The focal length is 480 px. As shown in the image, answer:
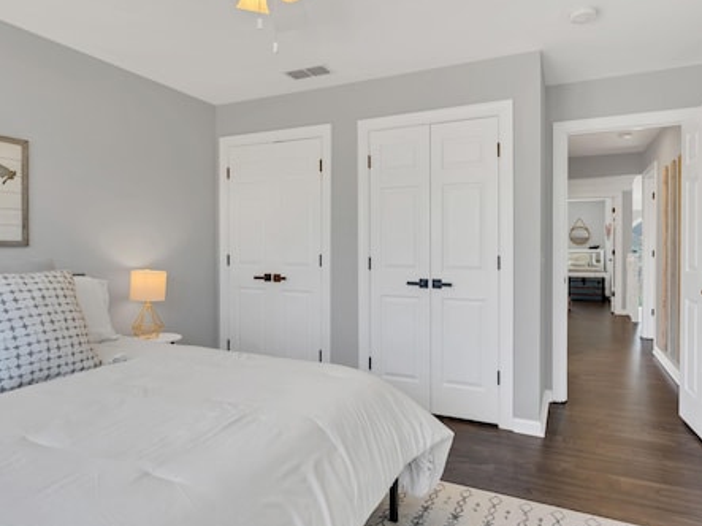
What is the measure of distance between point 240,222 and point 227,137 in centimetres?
74

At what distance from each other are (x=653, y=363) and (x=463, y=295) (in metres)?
2.95

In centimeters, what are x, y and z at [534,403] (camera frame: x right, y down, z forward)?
(115, 88, 305)

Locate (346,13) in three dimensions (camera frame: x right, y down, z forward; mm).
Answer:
(-27, -1310, 2496)

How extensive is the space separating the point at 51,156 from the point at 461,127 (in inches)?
101

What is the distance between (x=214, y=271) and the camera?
409 cm

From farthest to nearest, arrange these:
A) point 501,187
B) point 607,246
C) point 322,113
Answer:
point 607,246 → point 322,113 → point 501,187

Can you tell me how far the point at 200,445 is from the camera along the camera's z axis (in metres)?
1.23

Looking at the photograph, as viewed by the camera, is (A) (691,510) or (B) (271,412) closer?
(B) (271,412)

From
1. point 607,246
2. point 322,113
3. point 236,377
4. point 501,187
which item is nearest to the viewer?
point 236,377

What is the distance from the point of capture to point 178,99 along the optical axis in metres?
3.71

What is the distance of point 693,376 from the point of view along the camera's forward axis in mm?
3102

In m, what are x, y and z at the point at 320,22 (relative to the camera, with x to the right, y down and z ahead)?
(-0.17, -1.31, 2.60)

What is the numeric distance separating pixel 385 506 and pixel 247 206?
2.57 m

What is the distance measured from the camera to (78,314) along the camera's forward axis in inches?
80.5

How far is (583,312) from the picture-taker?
847 cm

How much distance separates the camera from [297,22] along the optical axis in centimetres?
202

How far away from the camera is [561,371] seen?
12.1ft

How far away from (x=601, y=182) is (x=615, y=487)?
5.71 m

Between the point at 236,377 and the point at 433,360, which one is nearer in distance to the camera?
the point at 236,377

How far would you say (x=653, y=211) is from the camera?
5.86 meters

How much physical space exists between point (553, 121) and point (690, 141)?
87cm

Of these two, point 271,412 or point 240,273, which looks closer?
point 271,412
